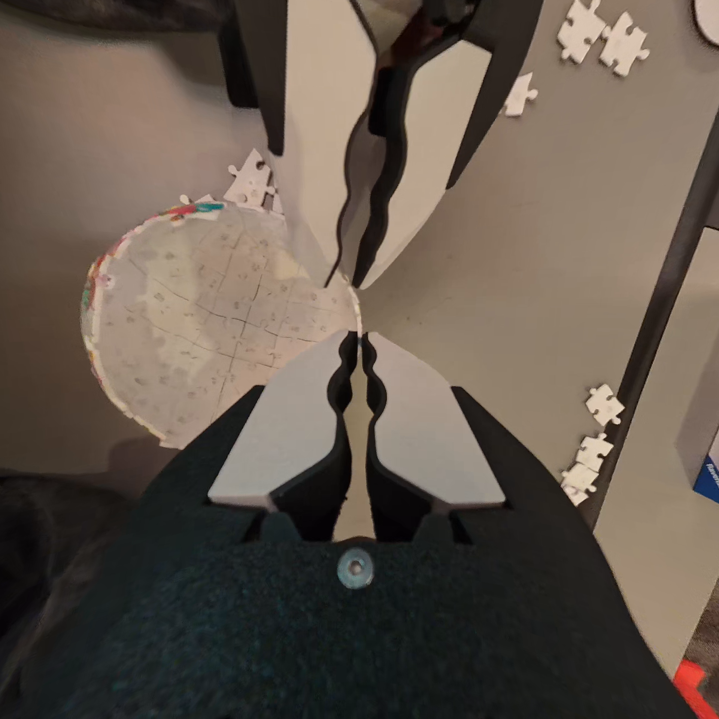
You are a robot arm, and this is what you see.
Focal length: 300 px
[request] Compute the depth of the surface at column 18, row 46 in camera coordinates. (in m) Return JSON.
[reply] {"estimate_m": 0.192}
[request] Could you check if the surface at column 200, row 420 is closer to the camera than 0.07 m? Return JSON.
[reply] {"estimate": false}
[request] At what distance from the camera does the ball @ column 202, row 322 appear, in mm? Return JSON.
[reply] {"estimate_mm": 164}
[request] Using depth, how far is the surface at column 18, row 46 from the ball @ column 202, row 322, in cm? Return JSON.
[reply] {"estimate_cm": 22.4}
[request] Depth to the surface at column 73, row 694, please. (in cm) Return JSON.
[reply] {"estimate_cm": 3.8}
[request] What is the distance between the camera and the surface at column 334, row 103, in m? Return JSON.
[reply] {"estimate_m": 0.093}
